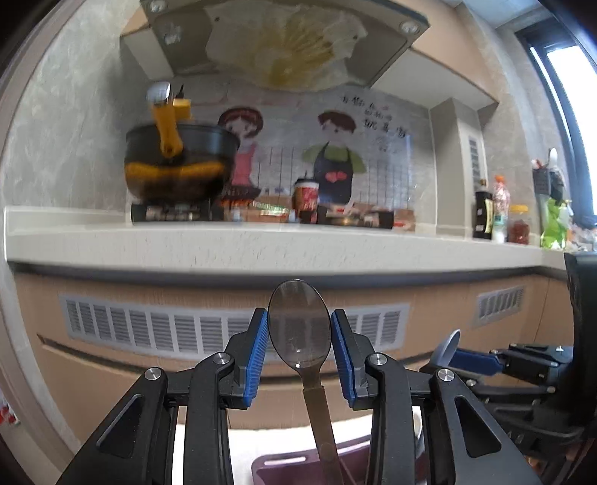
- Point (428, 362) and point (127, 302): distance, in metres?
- 0.359 metres.
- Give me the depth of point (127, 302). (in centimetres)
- 25.2 centimetres.
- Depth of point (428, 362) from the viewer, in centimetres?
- 13.9 centimetres.
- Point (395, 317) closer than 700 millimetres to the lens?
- Yes.
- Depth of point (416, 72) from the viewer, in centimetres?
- 67.9 centimetres.
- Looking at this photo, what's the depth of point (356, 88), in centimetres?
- 87.2 centimetres.
